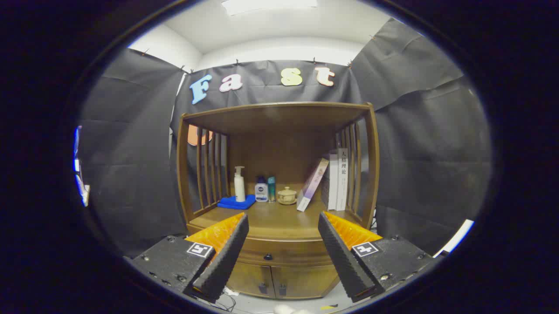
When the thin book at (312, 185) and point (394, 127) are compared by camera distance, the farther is point (394, 127).
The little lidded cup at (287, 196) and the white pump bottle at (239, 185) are 0.21 m apart.
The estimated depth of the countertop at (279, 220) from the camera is 0.43 m.
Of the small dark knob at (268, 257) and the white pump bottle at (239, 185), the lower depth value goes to the small dark knob.
